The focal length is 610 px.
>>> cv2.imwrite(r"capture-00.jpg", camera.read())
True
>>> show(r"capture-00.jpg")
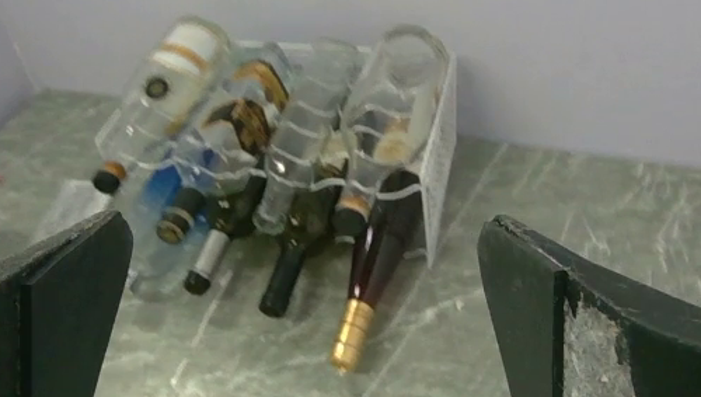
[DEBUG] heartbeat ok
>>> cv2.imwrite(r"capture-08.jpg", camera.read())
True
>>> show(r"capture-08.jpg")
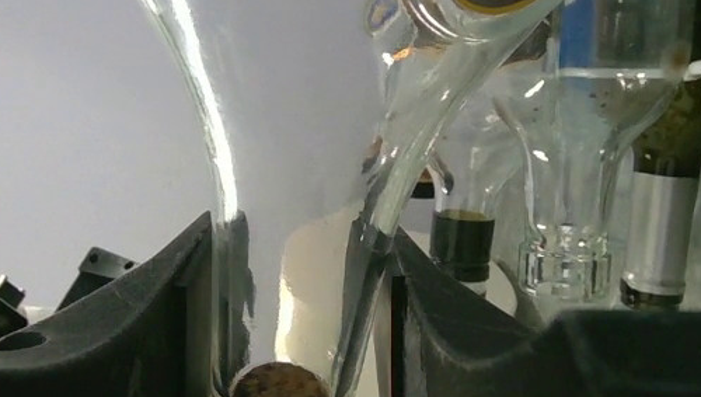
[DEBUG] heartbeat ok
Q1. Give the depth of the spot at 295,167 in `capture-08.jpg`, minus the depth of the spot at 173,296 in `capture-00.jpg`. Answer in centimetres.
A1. -58.2

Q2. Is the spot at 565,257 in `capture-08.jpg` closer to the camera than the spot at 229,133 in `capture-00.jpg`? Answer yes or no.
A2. Yes.

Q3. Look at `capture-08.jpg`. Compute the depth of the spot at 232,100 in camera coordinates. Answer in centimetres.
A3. 10.6

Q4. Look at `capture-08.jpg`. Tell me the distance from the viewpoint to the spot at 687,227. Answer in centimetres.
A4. 30.0

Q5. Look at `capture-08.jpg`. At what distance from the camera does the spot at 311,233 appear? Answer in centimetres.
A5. 11.6

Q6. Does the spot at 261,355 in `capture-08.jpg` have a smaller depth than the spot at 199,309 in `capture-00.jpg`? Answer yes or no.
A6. Yes.

